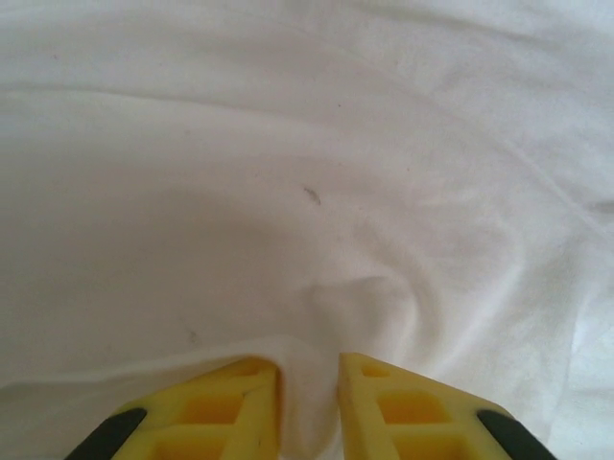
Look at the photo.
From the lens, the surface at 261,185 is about 12.6 cm away.
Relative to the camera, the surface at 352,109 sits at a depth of 13.5 cm.
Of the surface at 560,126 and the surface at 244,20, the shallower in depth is the surface at 244,20.
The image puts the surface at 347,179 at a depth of 13.2 cm.
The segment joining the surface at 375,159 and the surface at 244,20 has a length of 6.4 cm.
